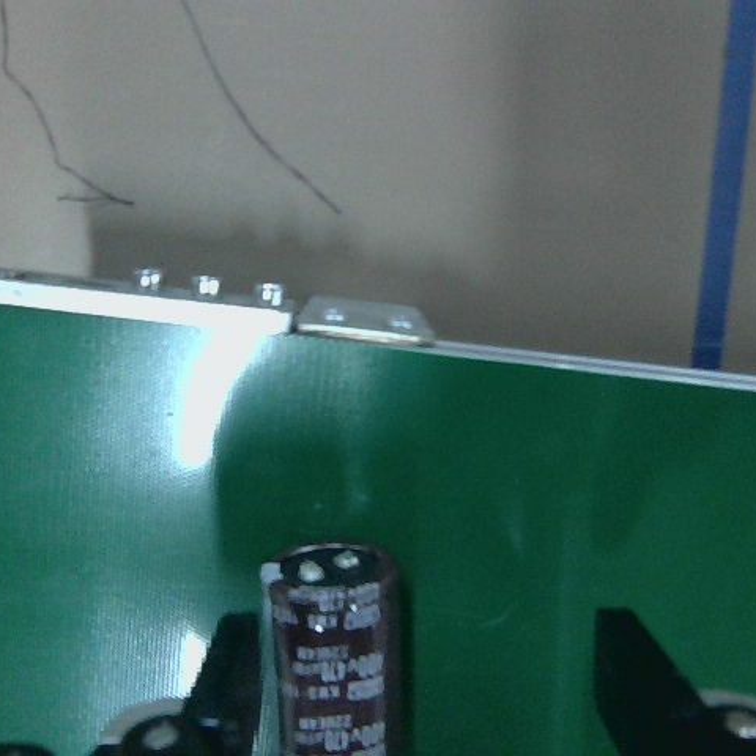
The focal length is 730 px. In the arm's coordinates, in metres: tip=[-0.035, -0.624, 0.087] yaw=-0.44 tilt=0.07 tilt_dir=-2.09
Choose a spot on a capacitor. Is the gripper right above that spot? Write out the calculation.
Capacitor: at (333, 591)
Where the gripper would land: (417, 598)
Offset right in the picture ≈ -0.020 m
Offset up in the picture ≈ 0.013 m
Picture right, in the arm's axes = (cos(yaw), sin(yaw)) = (cos(-0.44), sin(-0.44)) = (0.905, -0.426)
Picture up, in the arm's axes = (-sin(yaw), cos(yaw)) = (0.426, 0.905)
Move = offset right × picture right + offset up × picture up = -0.020 × (0.905, -0.426) + 0.013 × (0.426, 0.905) = (-0.013, 0.020) m
Target = tip + move = (-0.035, -0.624) + (-0.013, 0.020) = (-0.048, -0.604) m
Distance to move = √((-0.013)² + 0.020²) = 0.024 m
Lined up (within 0.02 m)? 0.024 ≥ 0.02, so no
